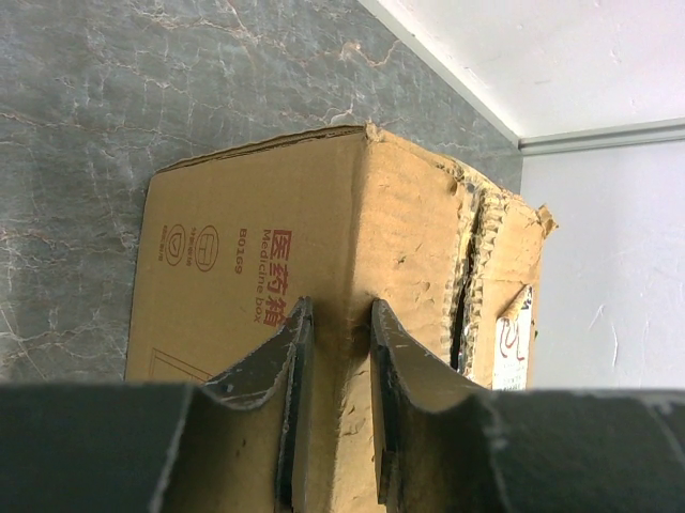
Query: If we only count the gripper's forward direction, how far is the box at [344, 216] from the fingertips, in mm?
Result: 15 millimetres
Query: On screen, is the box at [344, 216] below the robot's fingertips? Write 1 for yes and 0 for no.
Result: 0
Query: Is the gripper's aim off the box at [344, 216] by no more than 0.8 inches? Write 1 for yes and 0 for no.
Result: 0
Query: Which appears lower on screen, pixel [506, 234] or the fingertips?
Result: the fingertips
